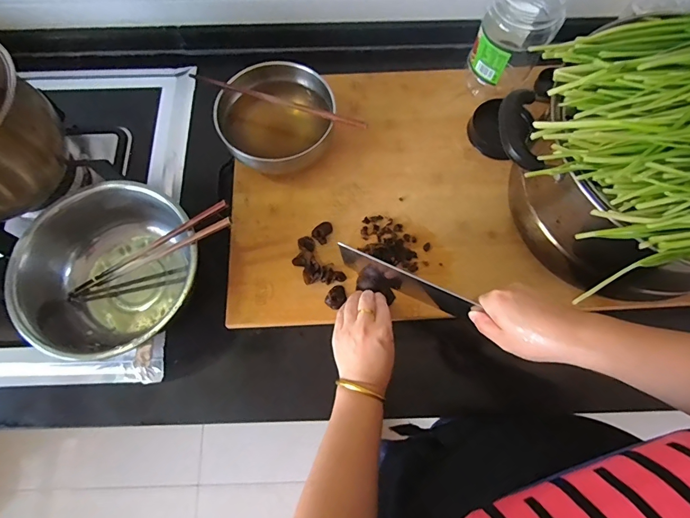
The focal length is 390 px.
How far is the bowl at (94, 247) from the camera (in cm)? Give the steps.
Opposite edges: (6, 269), (197, 269)
Physical size ≈ 22.5 cm
Apparent size = 197 - 6 = 191 px
Depth = focal length · physical size / apparent size = 390 · 22.5 / 191 = 45.9 cm
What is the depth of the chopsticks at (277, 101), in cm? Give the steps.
Opposite edges: (189, 76), (366, 127)
Physical size ≈ 23.7 cm
Apparent size = √((366 - 189)² + (127 - 76)²) = 184 px
Depth = focal length · physical size / apparent size = 390 · 23.7 / 184 = 50.2 cm
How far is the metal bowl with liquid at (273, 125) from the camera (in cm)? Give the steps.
Opposite edges: (212, 111), (336, 111)
Physical size ≈ 16.8 cm
Apparent size = 336 - 212 = 124 px
Depth = focal length · physical size / apparent size = 390 · 16.8 / 124 = 52.8 cm
